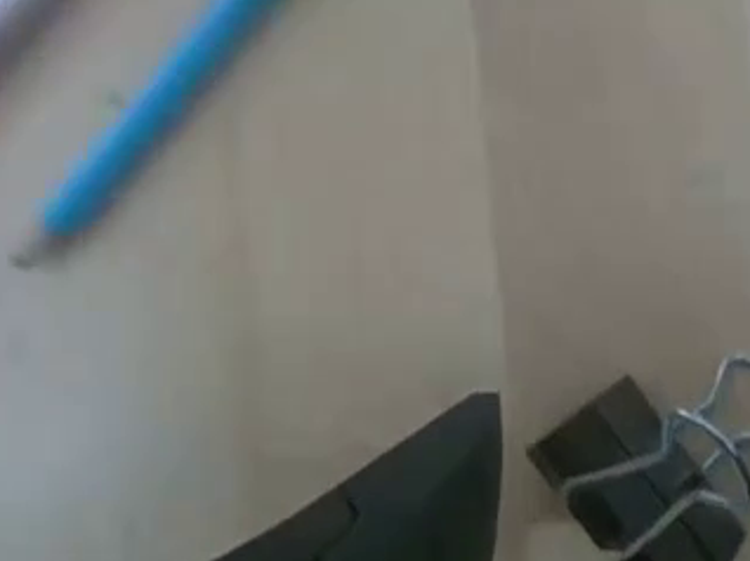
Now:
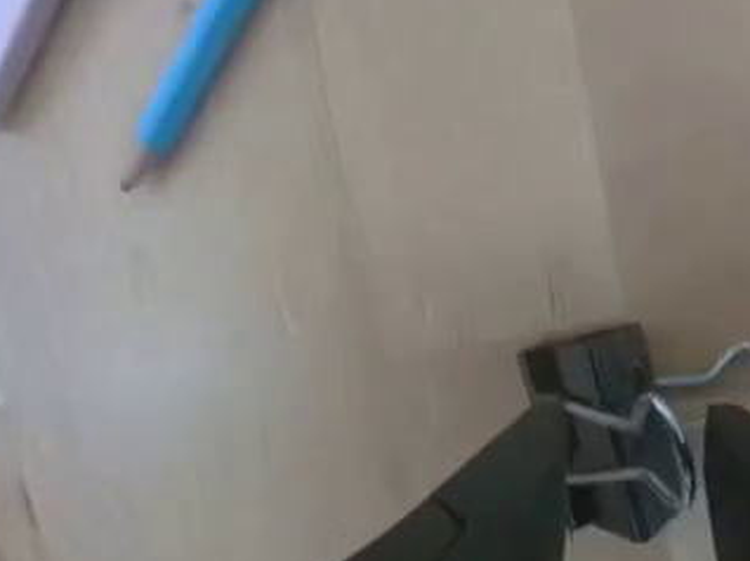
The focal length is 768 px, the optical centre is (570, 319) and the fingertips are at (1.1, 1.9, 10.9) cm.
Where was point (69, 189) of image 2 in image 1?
out of view
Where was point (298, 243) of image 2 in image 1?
[191, 335]
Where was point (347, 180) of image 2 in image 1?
[250, 278]
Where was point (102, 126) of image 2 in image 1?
[7, 202]
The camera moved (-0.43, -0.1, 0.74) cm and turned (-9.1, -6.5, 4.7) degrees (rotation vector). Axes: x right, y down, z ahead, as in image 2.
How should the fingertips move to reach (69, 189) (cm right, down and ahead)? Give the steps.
Same point in image 1: out of view, so can't triangulate
Depth ≈ 15.2 cm
Right of the camera = (x - centre x) * depth / focal length = (69 - 570) * 15.2 / 768 = -9.9 cm
Down from the camera = (y - centre y) * depth / focal length = (189 - 319) * 15.2 / 768 = -2.6 cm
From the fingertips = (right, down, depth) - fingertips = (-9.9, -2.6, 15.2) - (1.1, 1.9, 10.9) = (-11.0, -4.5, 4.3) cm
If I closed now, would that point be between the fingertips? no
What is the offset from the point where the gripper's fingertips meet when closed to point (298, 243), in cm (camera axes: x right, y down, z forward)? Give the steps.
Same point in image 1: (191, 335)
Lens distortion: small
With the camera's turn undone = (191, 335) rotated by (9.1, 6.5, -4.7) degrees = (290, 241)
Shift in x = 290 - 298 = -8 px, too small to triangulate
Depth ≈ 14.1 cm
Right of the camera = (x - centre x) * depth / focal length = (298 - 570) * 14.1 / 768 = -5.0 cm
Down from the camera = (y - centre y) * depth / focal length = (243 - 319) * 14.1 / 768 = -1.4 cm
From the fingertips = (right, down, depth) - fingertips = (-5.0, -1.4, 14.1) - (1.1, 1.9, 10.9) = (-6.1, -3.3, 3.2) cm
If I closed now, would that point be between the fingertips? no
